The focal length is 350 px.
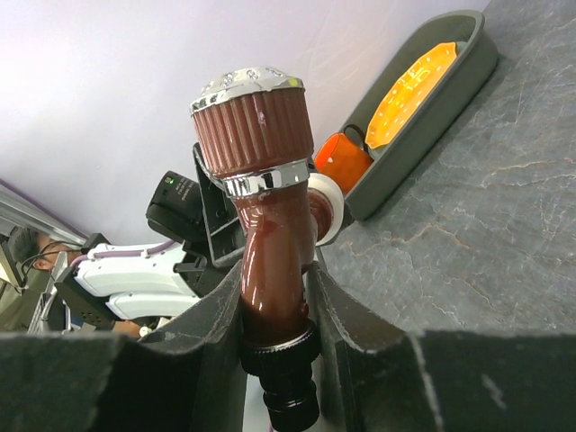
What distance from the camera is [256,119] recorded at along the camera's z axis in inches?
4.09

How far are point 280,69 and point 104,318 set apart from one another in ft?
1.725

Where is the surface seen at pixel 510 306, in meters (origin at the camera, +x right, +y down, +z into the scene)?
(0.181, 0.072, 0.281)

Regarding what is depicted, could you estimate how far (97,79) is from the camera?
65.2cm

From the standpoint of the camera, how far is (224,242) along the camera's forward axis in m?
0.265

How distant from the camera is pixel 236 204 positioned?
0.117 metres

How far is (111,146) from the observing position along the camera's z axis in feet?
2.313

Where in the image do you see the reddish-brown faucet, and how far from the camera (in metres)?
[269, 225], 0.111 metres

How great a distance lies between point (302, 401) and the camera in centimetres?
10.5

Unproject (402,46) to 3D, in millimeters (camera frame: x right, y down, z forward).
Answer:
(215, -315, 646)

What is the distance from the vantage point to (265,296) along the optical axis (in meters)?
0.106

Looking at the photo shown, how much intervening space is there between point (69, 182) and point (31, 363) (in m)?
0.822

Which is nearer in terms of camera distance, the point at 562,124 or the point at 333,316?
the point at 333,316

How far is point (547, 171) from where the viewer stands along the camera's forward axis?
1.036 feet

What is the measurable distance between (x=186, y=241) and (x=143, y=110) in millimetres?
429

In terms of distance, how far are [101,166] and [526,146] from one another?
0.725 m

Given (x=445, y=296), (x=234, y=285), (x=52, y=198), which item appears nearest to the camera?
(x=234, y=285)

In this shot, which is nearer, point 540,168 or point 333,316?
point 333,316
